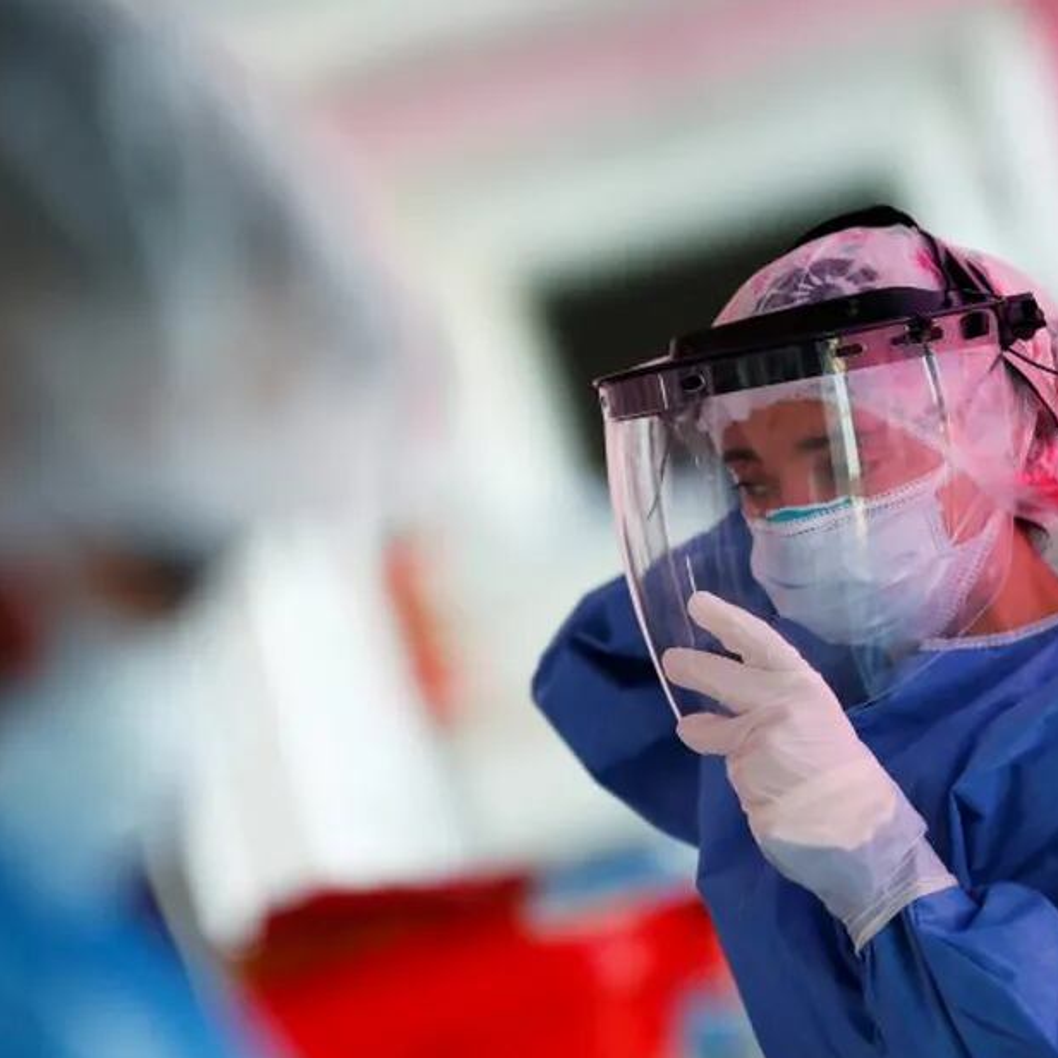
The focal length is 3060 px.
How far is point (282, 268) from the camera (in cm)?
163.3
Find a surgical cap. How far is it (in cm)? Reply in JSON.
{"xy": [918, 270], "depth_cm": 167.4}
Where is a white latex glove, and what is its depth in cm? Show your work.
Position in the image: (804, 775)
Edge pixels: (687, 603), (900, 909)
Apparent size = sqrt((900 - 687)^2 + (909 - 603)^2) = 373 px
Physical size: about 20.2 cm
Distance = focal length * physical size / apparent size = 3060 * 20.2 / 373 = 165.7 cm
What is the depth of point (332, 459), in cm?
166.9
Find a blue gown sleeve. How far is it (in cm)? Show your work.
Position in the image: (619, 711)
Edge pixels: (574, 608), (677, 839)
Apparent size = sqrt((677 - 574)^2 + (839 - 608)^2) = 253 px
Physical size: about 15.8 cm
Distance = focal length * physical size / apparent size = 3060 * 15.8 / 253 = 191.1 cm
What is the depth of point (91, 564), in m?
1.61
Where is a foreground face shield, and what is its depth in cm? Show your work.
Position in the image: (825, 476)
Edge pixels: (622, 545), (1031, 411)
Apparent size = sqrt((1031 - 622)^2 + (545 - 411)^2) = 430 px
Physical size: about 23.5 cm
Distance = focal length * physical size / apparent size = 3060 * 23.5 / 430 = 167.2 cm
